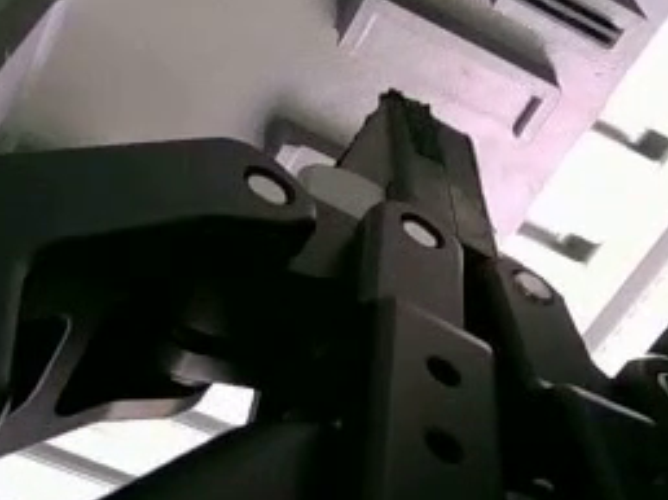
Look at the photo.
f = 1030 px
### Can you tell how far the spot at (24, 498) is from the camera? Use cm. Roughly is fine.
Approx. 38 cm

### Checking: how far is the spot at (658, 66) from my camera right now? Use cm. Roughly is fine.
Approx. 28 cm

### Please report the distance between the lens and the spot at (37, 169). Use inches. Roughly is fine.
Approx. 4 in

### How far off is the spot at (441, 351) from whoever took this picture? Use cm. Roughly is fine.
Approx. 10 cm

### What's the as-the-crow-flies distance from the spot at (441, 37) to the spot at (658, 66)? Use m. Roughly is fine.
Approx. 0.07 m

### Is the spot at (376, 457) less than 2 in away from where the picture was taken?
No

